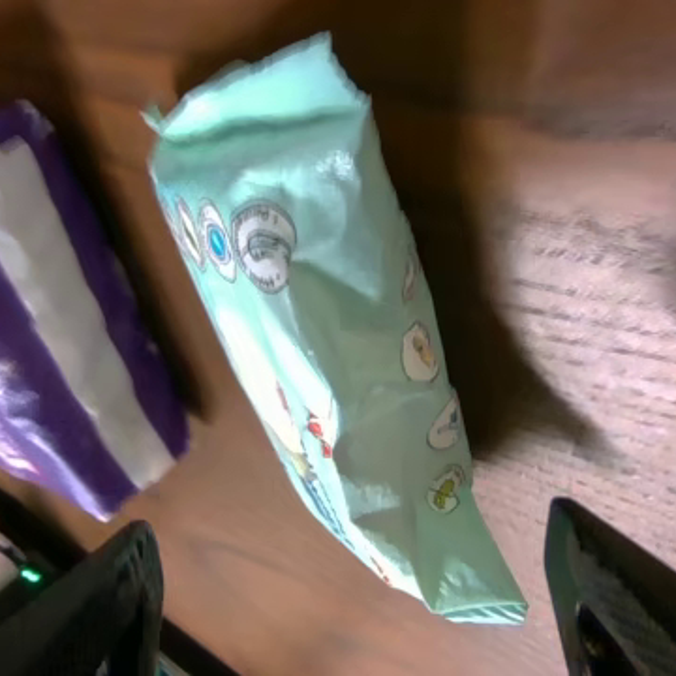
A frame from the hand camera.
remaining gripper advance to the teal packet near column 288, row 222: 0.9 in
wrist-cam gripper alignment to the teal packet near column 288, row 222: 0.3 in left, then 1.9 in up
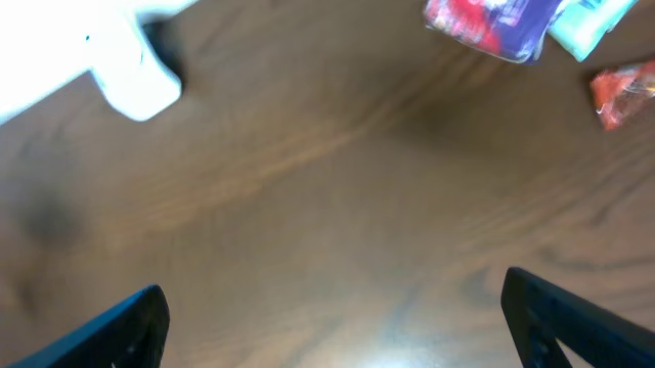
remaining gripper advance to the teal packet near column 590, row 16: 11.2 in
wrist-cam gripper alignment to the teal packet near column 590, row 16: 10.0 in right, then 3.4 in up
